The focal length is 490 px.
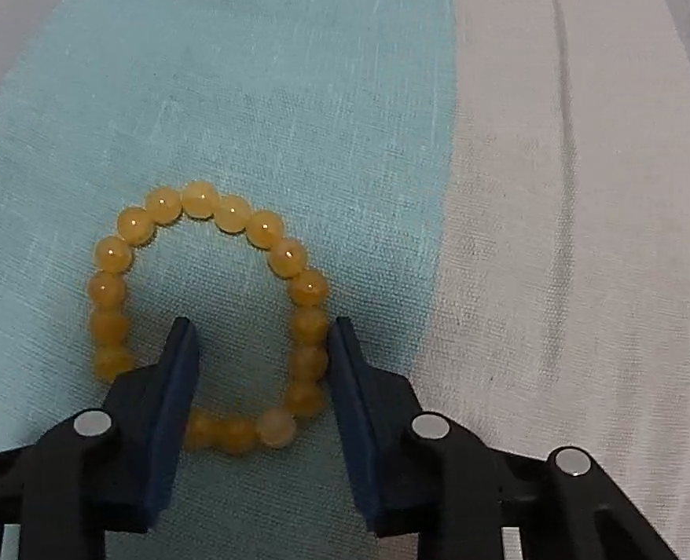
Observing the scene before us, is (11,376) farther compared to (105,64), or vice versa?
(105,64)

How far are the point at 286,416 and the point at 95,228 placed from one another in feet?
0.233

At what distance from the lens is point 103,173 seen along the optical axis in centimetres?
12.2

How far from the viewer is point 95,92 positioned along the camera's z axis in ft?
0.421

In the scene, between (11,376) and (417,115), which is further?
(417,115)

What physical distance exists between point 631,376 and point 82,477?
0.150 metres

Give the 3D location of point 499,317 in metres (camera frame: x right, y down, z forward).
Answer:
(0.044, 0.011, 0.132)

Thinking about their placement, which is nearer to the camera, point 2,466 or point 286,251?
point 2,466

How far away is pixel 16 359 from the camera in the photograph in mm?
106

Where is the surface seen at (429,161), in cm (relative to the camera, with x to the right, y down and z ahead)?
(2.6, -3.5, 14.2)

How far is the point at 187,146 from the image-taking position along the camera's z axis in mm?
129

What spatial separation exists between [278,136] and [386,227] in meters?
0.041

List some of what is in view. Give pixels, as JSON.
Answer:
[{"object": "yellow bead bracelet", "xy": [211, 309]}]

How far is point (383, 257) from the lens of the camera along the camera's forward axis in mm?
130

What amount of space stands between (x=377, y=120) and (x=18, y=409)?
13.3cm

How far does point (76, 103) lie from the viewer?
0.413 feet

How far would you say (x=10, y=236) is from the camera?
11.3cm

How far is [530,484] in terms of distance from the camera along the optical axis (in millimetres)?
77
